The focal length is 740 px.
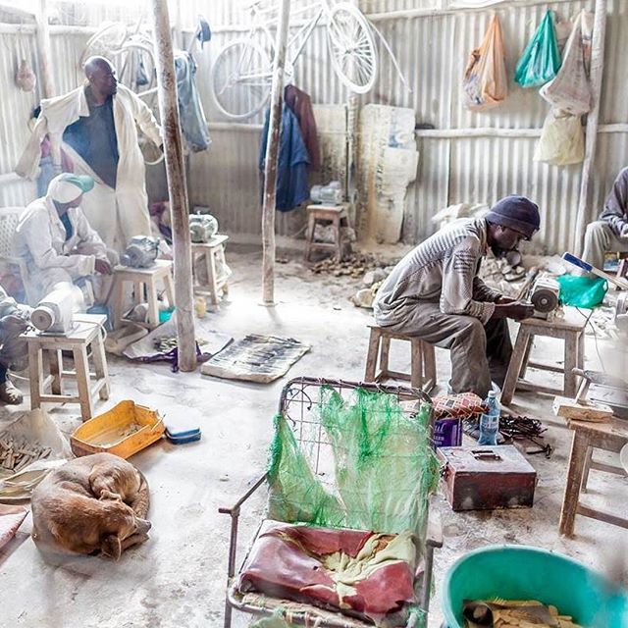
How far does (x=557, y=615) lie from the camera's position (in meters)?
2.67

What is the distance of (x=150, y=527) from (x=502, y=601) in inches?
68.6

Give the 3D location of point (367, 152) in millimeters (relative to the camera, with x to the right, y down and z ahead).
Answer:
(645, -1947, 8930)

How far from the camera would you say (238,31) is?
9328 mm

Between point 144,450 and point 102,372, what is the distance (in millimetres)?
920

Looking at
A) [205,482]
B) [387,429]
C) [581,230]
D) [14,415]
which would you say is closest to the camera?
[387,429]

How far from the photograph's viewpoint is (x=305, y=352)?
236 inches

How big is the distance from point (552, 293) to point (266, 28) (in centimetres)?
572

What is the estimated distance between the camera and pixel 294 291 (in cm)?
782

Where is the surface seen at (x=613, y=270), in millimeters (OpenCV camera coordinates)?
(3015, -439, 7445)

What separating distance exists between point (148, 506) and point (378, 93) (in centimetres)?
628

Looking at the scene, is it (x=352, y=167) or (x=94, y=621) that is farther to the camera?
(x=352, y=167)

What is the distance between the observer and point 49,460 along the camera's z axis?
167 inches

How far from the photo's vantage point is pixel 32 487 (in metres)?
3.96

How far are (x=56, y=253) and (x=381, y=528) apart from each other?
148 inches

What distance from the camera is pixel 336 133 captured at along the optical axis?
355 inches

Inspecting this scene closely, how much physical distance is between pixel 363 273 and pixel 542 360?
9.87 feet

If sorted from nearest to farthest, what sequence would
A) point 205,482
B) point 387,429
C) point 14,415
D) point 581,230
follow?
point 387,429
point 205,482
point 14,415
point 581,230

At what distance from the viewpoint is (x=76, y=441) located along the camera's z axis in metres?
4.18

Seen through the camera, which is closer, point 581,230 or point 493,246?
point 493,246

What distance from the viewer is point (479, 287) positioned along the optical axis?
5027 mm

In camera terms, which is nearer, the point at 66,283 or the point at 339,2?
the point at 66,283

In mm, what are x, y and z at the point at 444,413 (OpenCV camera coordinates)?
(741, 563, 4188)
